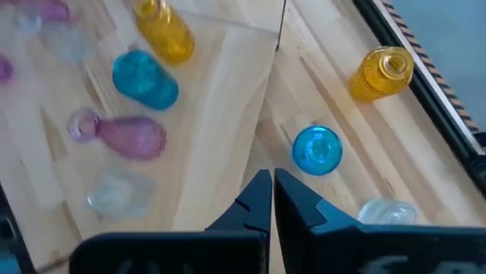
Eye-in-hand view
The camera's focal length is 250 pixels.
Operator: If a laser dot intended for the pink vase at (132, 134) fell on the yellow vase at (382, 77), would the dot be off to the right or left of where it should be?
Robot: right
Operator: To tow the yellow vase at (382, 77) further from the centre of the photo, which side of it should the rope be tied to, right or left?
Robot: right
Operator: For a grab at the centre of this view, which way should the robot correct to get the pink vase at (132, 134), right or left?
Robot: left
